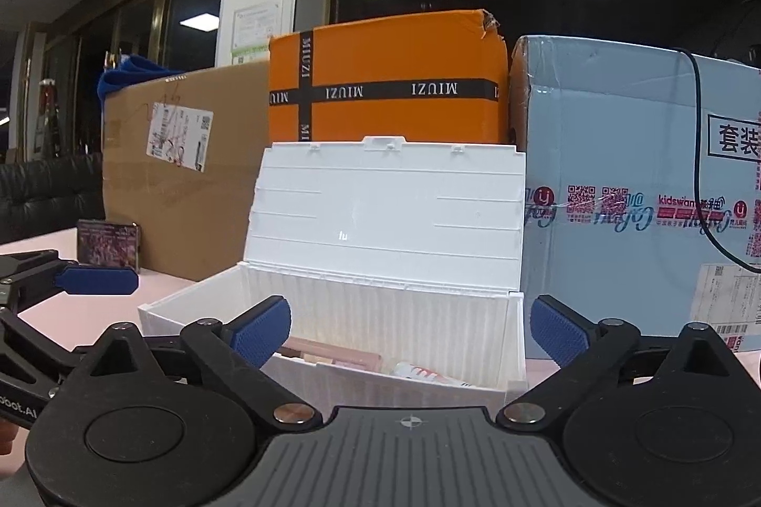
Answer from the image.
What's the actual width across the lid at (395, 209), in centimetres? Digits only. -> 10.3
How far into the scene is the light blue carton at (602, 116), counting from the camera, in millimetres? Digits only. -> 285
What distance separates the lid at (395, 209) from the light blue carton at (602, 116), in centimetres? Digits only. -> 18.3
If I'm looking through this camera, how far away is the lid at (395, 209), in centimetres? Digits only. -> 27.4
